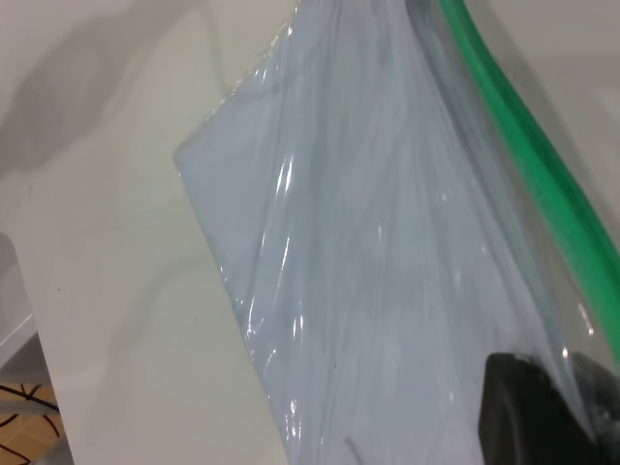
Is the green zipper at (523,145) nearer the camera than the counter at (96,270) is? yep
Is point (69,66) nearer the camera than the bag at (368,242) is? nope
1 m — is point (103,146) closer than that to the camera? yep
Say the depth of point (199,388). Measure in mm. 348 mm
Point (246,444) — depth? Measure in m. 0.320 m
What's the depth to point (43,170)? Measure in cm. 49.2 cm
